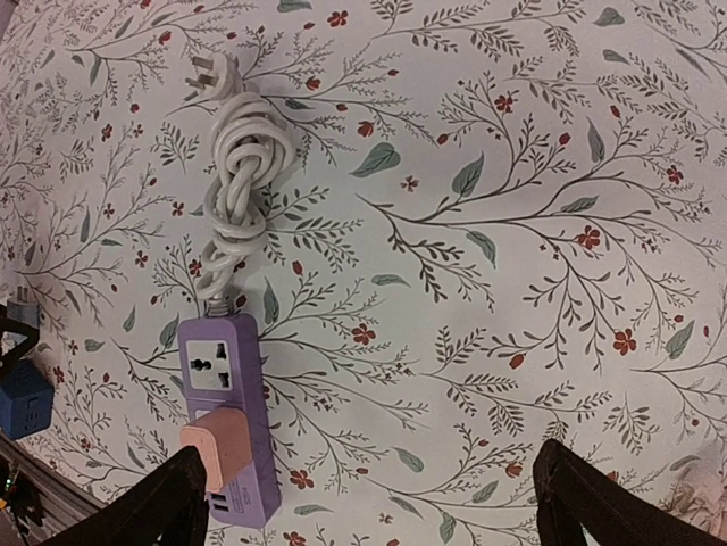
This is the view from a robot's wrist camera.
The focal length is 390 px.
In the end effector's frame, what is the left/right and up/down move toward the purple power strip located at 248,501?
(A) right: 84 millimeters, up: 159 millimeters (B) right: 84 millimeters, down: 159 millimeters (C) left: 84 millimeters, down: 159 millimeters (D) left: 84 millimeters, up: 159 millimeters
(C)
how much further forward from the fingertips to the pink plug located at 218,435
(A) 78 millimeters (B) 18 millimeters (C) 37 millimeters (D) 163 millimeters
(A)
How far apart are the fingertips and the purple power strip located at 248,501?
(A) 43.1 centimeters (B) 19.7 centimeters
(B)
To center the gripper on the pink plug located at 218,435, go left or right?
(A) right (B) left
(B)
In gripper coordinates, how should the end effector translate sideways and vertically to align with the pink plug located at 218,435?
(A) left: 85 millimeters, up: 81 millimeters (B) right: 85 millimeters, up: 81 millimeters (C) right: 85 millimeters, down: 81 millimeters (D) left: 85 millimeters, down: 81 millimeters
(D)
